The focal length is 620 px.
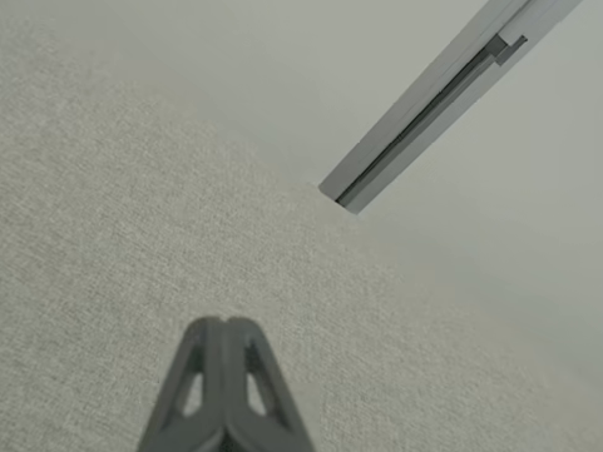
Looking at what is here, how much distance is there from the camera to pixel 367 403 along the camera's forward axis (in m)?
0.29

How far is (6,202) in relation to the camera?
23.6 cm

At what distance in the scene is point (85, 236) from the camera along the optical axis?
250mm

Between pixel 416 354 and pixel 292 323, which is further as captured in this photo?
pixel 416 354

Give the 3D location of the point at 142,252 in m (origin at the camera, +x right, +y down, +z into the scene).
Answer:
(-0.070, 0.011, 0.264)

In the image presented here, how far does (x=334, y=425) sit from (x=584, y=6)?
55.3 centimetres

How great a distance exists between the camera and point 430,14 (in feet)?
2.17

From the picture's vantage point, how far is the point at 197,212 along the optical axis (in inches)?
12.45

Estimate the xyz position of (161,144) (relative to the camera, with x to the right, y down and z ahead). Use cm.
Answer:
(-8.0, -4.7, 34.9)

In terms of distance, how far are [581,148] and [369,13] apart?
0.917ft

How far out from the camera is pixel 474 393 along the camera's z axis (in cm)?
36.3

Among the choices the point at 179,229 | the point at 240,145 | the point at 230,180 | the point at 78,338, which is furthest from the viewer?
the point at 240,145

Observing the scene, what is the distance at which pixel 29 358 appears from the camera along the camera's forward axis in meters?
0.19

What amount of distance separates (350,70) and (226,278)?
18.11 inches

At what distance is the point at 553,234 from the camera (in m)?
0.78

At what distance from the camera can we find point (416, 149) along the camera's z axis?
0.74 m

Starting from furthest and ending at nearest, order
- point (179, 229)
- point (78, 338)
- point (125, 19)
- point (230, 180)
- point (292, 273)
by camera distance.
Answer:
1. point (125, 19)
2. point (230, 180)
3. point (292, 273)
4. point (179, 229)
5. point (78, 338)

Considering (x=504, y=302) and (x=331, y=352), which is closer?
(x=331, y=352)

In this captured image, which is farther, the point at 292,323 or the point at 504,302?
the point at 504,302

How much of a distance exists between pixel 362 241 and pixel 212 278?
6.85 inches

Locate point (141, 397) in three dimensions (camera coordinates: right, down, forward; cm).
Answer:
(-5.7, 6.1, 21.0)

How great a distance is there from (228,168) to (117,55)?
11.0cm

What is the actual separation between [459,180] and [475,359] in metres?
0.39
